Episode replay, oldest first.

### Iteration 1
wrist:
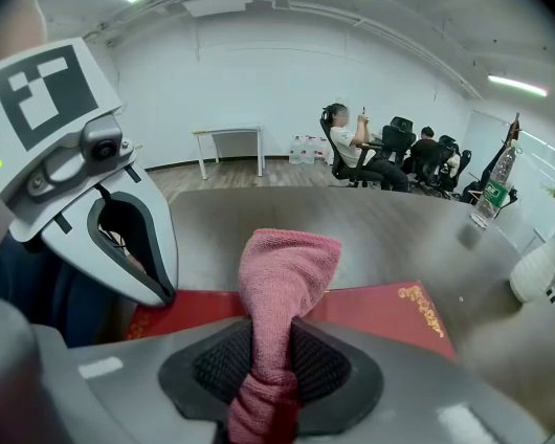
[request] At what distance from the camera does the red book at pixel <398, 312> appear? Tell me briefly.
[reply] Depth: 102 mm.

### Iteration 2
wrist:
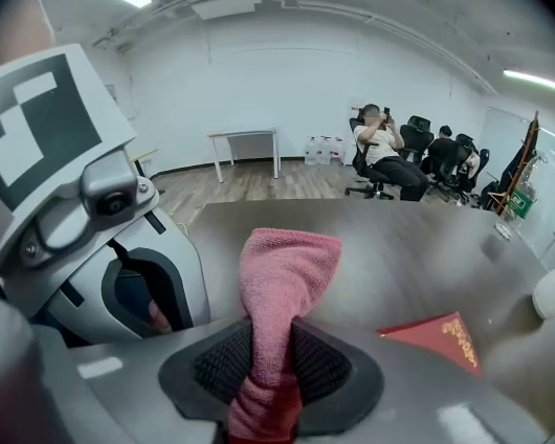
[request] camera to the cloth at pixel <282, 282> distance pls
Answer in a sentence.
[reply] It's about 100 mm away.
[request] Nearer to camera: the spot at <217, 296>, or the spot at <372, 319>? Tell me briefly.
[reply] the spot at <372, 319>
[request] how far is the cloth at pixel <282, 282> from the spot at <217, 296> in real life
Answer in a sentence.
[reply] My estimate is 127 mm.

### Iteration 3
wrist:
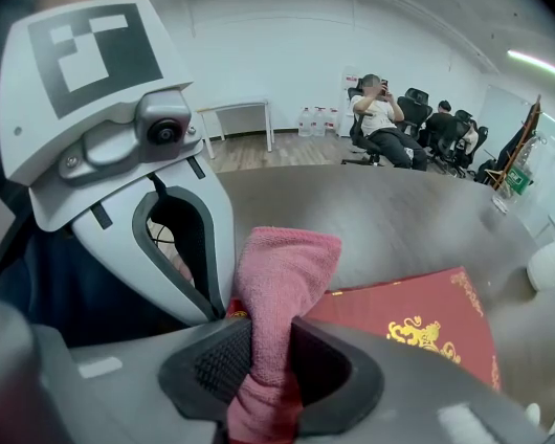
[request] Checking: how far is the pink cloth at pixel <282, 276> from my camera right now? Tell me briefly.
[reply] 104 mm, roughly.
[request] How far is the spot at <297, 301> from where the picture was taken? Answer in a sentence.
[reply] It's 99 mm away.
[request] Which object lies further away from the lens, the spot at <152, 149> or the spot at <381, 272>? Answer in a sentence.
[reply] The spot at <381, 272> is the more distant one.
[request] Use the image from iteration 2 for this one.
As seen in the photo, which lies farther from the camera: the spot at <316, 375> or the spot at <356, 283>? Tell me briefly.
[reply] The spot at <356, 283>, I'd say.
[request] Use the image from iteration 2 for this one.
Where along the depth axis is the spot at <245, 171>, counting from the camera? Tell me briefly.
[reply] About 2686 mm.
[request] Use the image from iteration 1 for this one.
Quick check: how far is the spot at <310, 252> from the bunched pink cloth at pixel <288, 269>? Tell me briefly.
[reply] Roughly 21 mm.
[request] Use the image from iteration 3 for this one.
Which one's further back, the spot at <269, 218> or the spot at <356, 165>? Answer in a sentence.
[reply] The spot at <356, 165> is deeper.
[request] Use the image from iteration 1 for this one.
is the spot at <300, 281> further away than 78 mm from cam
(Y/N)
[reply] Y
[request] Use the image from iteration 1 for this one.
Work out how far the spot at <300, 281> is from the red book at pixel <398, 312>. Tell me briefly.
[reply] Close to 94 mm.
